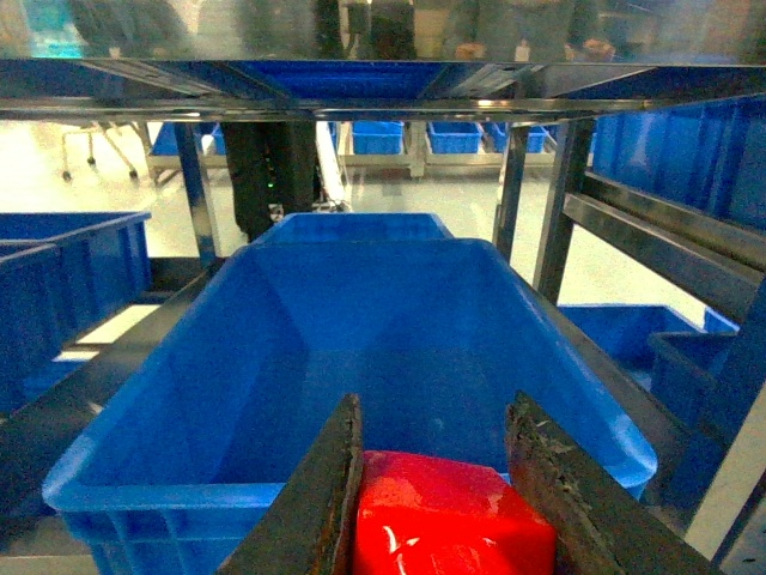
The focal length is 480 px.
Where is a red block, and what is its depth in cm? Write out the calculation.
Pixel: (449, 516)
Edge pixels: (358, 513), (537, 513)
Apparent size = 537 − 358 = 179 px
Actual size ≈ 2.9 cm
Depth = focal length × actual size ÷ apparent size = 480 × 2.9 ÷ 179 = 7.8 cm
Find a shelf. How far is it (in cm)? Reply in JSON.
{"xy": [622, 229], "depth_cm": 78.3}
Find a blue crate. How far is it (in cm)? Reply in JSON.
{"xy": [241, 397], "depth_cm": 54.0}
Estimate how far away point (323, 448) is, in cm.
7.7
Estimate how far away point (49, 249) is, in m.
0.70
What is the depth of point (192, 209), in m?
1.03
